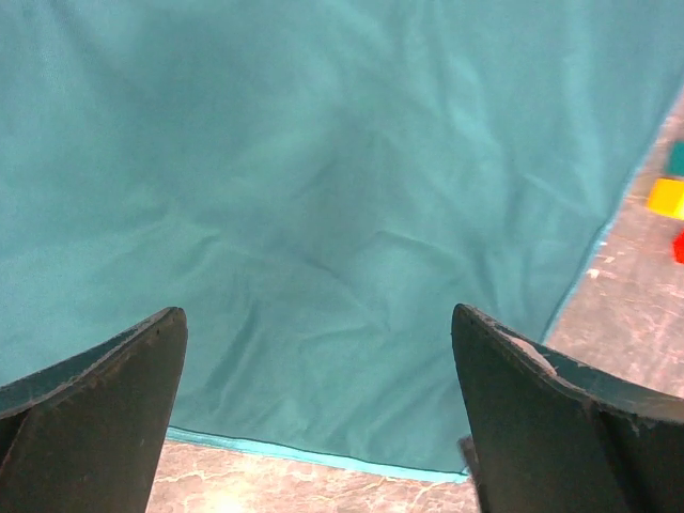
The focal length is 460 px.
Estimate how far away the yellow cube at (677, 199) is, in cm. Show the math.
Real size: about 2.8 cm
Edge pixels: (673, 217), (682, 181)
Size in the image = sqrt((682 - 673)^2 + (217 - 181)^2) = 37 px
Distance = focal length * real size / size in the image = 460 * 2.8 / 37 = 34.8 cm
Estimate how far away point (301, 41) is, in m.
0.220
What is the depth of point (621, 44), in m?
0.306
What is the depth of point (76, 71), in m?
0.187
